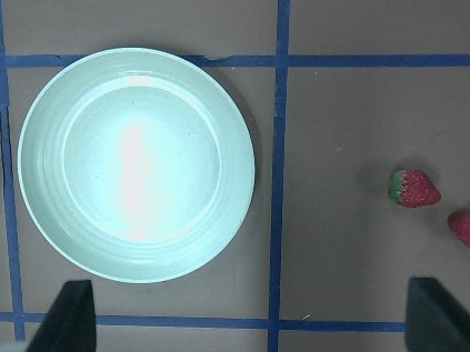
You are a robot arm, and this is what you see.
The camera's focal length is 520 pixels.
Which object would measure longer with a ruler, the strawberry @ x=411, y=188 or the plate @ x=138, y=162?
a) the strawberry b) the plate

b)

Where the strawberry @ x=411, y=188 currently is, that's where the plate @ x=138, y=162 should go; what's the move in the camera's left/right, up/down and forward/back directions?
a) 9 inches left / 1 inch up / 1 inch back b) 9 inches left / 1 inch down / 1 inch back c) 9 inches right / 1 inch down / 1 inch back d) 9 inches right / 1 inch up / 1 inch back

c)

